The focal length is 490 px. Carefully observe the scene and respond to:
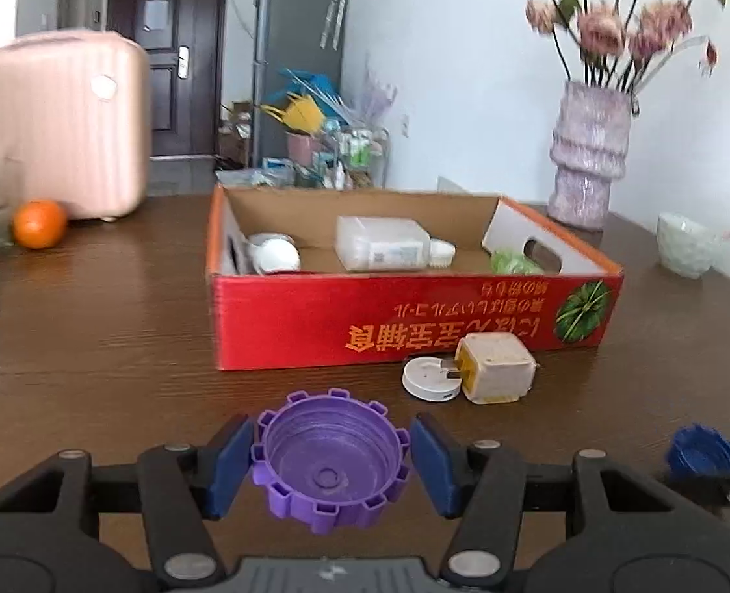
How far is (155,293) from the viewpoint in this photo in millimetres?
399

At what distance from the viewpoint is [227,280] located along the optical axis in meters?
0.28

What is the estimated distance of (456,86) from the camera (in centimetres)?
157.4

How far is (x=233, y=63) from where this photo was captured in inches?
163.31

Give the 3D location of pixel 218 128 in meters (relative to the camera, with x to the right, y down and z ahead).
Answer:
(-1.408, -1.652, 4.393)

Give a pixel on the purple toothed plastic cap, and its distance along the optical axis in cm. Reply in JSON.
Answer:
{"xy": [330, 471], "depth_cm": 14.7}

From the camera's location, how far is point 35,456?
21.5cm

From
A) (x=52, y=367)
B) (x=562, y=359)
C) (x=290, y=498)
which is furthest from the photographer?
(x=562, y=359)

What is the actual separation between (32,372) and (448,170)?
1570mm

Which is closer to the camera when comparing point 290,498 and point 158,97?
point 290,498

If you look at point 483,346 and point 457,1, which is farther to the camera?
point 457,1

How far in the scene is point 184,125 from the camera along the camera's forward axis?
4294 millimetres

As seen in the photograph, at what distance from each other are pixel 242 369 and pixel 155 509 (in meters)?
0.25

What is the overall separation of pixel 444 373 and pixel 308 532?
15.1cm

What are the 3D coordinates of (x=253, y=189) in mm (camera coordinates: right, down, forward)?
(-113, -109, 477)

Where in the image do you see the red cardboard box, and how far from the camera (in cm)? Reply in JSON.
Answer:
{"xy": [403, 320], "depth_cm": 32.4}

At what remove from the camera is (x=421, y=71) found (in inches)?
71.46

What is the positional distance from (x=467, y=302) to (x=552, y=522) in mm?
160

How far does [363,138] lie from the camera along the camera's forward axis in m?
2.06
